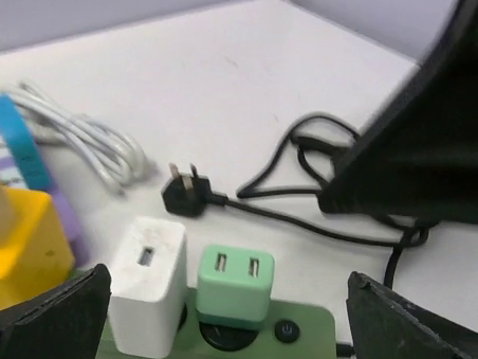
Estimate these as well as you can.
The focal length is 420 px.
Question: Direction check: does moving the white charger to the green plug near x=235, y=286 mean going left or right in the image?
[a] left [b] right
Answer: b

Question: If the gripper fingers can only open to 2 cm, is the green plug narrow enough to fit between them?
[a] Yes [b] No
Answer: b

